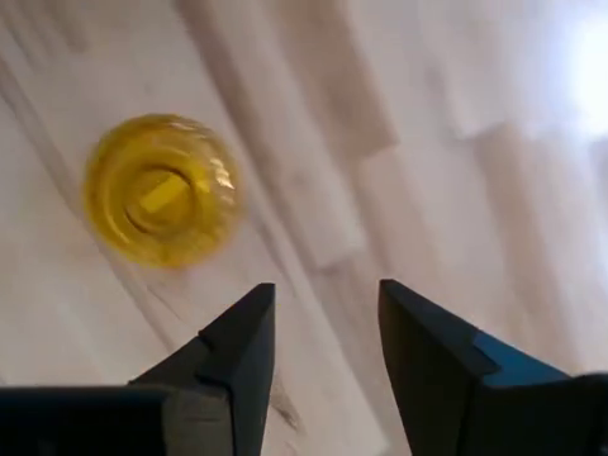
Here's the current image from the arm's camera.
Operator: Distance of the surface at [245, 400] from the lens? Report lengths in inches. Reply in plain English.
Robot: Seen from the camera, the surface at [245, 400] lies at a depth of 2.6 inches.
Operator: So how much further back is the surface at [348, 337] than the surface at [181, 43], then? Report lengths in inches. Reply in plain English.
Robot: The depth gap between the surface at [181, 43] and the farther surface at [348, 337] is 2.2 inches.
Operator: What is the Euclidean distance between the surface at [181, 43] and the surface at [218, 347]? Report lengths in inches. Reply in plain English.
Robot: The estimated distance from the surface at [218, 347] to the surface at [181, 43] is 7.7 inches.
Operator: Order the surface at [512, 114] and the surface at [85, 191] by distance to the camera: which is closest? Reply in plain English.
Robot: Looking at the surface at [512, 114] and the surface at [85, 191], what sits nearer the lens is the surface at [85, 191].
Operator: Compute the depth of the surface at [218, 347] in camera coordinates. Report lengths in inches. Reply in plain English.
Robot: The surface at [218, 347] has a depth from the camera of 2.7 inches.
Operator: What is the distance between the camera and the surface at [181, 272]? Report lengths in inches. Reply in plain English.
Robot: The distance from the camera to the surface at [181, 272] comes out to 9.2 inches.
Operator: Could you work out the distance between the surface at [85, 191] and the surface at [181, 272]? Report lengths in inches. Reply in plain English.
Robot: The segment joining the surface at [85, 191] and the surface at [181, 272] has a length of 2.7 inches.
